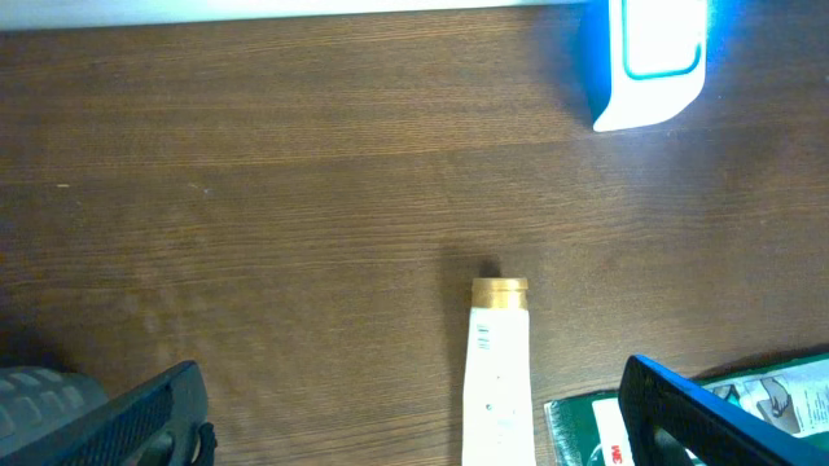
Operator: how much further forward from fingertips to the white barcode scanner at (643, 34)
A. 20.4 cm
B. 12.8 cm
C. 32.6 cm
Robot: C
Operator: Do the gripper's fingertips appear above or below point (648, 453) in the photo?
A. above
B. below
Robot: A
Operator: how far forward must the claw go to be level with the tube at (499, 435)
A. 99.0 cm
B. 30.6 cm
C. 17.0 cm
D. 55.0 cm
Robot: C
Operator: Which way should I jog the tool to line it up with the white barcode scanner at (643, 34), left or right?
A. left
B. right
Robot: B
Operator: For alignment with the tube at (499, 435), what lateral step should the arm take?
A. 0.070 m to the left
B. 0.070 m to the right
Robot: B
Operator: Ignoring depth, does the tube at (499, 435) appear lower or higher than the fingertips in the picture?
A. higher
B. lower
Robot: B
